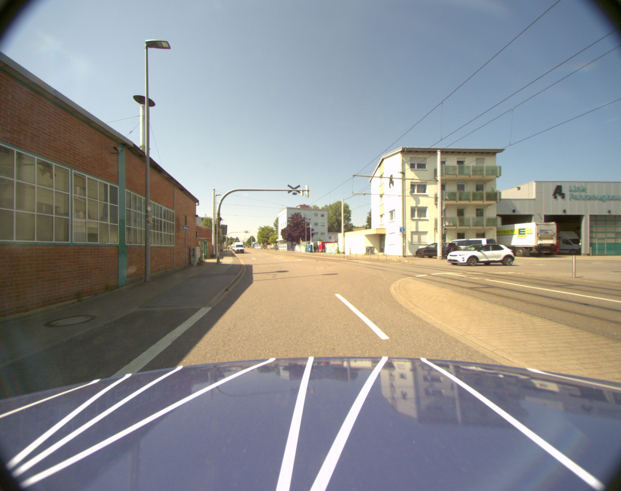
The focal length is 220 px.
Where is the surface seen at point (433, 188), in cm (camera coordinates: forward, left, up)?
(2428, -1367, 634)

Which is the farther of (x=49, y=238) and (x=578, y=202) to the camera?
(x=578, y=202)

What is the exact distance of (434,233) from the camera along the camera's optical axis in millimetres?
24245

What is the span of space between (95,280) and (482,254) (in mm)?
19731

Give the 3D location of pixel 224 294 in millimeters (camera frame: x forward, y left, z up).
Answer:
(7604, 2986, -1707)

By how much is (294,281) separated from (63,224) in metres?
7.44

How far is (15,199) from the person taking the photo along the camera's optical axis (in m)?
4.94

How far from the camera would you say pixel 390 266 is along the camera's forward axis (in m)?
15.4

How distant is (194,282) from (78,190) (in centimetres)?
468

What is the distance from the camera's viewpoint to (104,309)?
5.90 meters

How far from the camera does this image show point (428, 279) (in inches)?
377

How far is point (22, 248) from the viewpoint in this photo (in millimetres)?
4786

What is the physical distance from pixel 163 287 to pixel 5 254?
13.8 feet

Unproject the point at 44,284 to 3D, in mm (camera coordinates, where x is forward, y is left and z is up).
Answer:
(5199, 6321, -932)

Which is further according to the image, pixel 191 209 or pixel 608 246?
pixel 608 246

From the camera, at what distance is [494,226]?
23.3 m

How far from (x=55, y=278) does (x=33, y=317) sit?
95 cm

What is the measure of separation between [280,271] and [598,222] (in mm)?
37623

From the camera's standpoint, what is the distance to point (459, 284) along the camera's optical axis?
8.49 m

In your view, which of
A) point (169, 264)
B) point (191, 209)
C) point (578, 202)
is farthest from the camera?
point (578, 202)

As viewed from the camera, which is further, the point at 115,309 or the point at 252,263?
the point at 252,263

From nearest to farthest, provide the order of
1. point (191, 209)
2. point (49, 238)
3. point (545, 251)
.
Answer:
1. point (49, 238)
2. point (191, 209)
3. point (545, 251)

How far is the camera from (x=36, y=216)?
533cm
